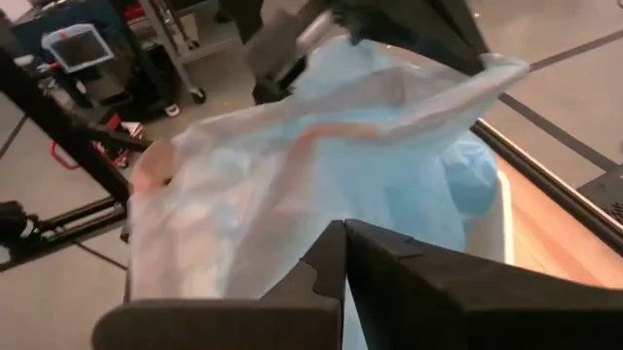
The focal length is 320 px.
Question: the depth at the spot at pixel (112, 23)? Give it in feet.
Answer: 6.6 ft.

Question: Which lies at the greater depth: the spot at pixel (413, 245) or the spot at pixel (95, 126)?
Answer: The spot at pixel (95, 126).

Question: What is the distance between the camera and the spot at pixel (556, 62)? Give it in feet.
Answer: 6.5 ft.

Question: Compute the depth of the spot at pixel (131, 59) in camera coordinates. Give it in feet.
Answer: 7.5 ft.

